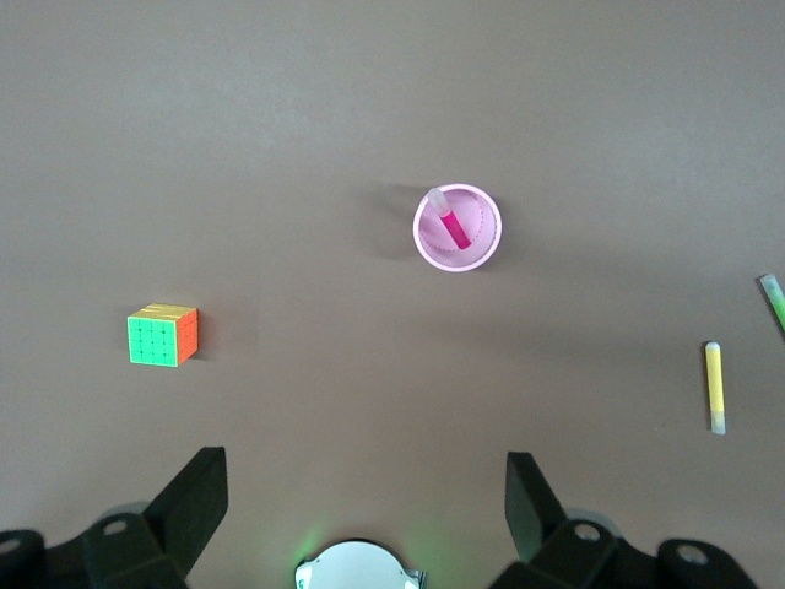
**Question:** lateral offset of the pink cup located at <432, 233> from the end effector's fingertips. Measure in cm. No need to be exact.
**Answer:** Right: 5 cm.

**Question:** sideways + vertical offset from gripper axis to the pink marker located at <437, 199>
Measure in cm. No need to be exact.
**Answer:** Right: 5 cm / up: 13 cm.

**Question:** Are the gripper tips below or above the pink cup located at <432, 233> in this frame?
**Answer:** Below.

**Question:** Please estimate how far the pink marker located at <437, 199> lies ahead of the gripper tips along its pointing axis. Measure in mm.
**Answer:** 317 mm.

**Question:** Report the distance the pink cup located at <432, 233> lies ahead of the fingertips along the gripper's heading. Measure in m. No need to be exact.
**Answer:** 0.43 m.

